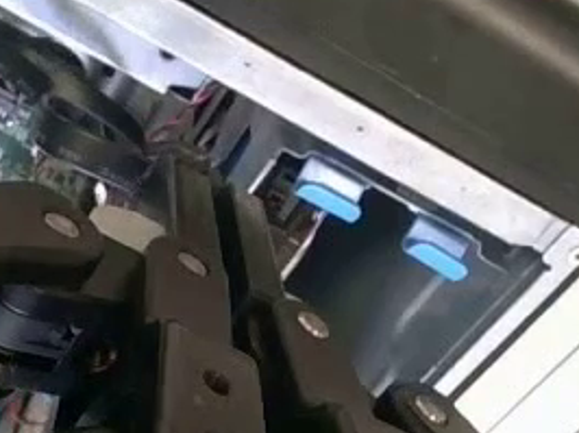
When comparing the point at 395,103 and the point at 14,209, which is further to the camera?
the point at 395,103

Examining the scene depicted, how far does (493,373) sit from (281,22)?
0.980 feet

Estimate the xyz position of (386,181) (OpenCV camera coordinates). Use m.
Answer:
(0.023, -0.008, 0.213)

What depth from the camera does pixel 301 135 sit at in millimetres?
210

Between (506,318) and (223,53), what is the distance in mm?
98

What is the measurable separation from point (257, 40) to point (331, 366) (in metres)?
0.082

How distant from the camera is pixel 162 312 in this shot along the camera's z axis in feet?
0.354

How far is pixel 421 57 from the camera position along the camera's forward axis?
0.181 meters

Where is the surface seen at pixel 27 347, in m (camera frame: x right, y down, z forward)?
(-0.033, 0.017, 0.106)

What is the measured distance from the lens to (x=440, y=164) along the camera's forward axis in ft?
0.637

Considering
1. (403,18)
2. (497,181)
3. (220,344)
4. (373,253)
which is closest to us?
(220,344)

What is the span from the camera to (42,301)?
0.348 ft

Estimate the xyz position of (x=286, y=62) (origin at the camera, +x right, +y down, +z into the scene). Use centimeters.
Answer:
(-0.1, -3.2, 18.0)

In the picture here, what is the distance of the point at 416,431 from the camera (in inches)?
4.58

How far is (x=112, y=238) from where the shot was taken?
0.413ft

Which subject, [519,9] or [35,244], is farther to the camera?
[519,9]

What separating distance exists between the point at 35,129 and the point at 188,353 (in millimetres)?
267

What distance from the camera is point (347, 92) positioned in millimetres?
185

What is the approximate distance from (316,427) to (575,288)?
1.081 ft

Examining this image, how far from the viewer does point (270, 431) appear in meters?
0.112

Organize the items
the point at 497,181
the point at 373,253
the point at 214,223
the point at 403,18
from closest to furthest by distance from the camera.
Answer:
1. the point at 214,223
2. the point at 403,18
3. the point at 497,181
4. the point at 373,253

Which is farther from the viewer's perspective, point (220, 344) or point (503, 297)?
point (503, 297)

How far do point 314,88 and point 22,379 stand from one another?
0.099 meters
